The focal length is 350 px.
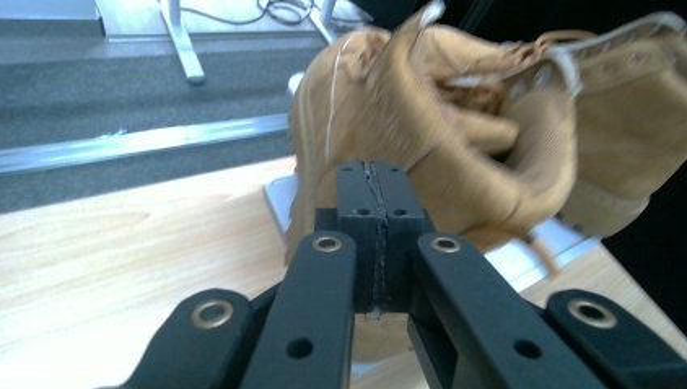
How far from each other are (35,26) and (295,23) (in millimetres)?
1082

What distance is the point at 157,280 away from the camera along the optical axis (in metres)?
0.353

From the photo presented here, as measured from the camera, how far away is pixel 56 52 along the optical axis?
1246mm

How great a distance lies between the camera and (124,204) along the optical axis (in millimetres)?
386

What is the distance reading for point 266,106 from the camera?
1437mm

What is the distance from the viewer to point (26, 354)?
0.290 metres

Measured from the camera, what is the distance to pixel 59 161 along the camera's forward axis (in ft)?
3.384

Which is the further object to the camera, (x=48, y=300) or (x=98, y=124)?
(x=98, y=124)

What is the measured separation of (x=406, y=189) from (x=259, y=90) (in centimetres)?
149.8

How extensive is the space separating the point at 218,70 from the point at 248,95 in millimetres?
171

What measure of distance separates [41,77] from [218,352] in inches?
61.16

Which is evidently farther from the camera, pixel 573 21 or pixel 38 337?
pixel 573 21

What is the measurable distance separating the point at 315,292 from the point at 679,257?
1.287m

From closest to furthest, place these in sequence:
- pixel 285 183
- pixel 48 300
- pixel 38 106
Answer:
pixel 48 300, pixel 285 183, pixel 38 106

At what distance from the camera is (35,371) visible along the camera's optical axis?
28.5 cm

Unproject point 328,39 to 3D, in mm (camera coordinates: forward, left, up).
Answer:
(1821, 80, 799)

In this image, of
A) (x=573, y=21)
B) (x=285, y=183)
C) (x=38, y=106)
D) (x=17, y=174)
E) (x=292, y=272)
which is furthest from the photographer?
(x=573, y=21)

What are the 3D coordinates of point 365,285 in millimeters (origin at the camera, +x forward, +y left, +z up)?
(86, -5, -22)

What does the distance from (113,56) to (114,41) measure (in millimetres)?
88

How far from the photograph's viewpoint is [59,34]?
127.8 cm

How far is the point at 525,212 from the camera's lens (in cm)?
13.4

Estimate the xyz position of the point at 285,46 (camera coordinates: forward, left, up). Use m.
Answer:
(1.712, 0.281, 0.719)

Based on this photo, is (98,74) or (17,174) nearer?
(17,174)
